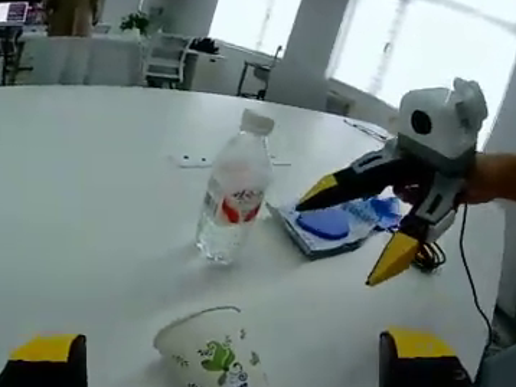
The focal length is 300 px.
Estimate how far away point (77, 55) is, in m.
0.90
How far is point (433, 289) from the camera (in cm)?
41.6
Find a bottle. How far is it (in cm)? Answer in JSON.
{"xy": [234, 194], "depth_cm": 29.6}
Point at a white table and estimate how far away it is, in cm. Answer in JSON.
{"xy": [52, 207], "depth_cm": 34.0}
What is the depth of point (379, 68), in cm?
241.1
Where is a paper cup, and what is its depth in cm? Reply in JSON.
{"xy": [216, 361], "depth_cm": 18.0}
